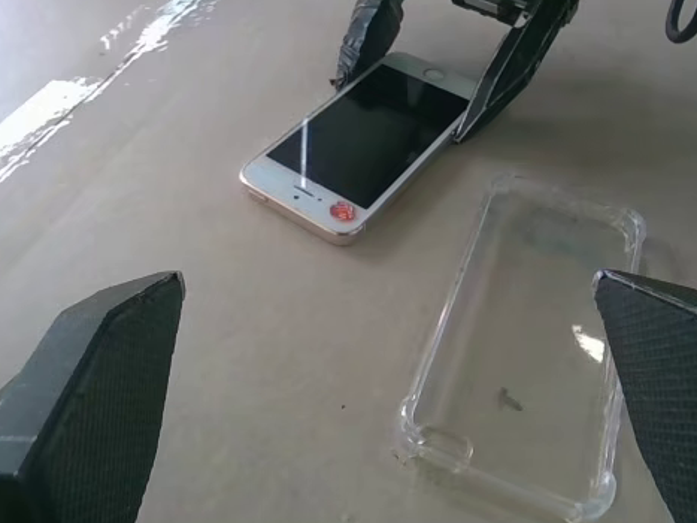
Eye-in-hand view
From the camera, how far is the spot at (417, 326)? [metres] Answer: Approx. 0.20 m
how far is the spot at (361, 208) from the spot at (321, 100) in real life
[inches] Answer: Approx. 3 in
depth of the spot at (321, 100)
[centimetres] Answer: Approx. 27 cm
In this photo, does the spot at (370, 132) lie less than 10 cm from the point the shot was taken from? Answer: No
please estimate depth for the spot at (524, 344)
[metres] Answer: Approx. 0.19 m
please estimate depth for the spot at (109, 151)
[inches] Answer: Approx. 9 in
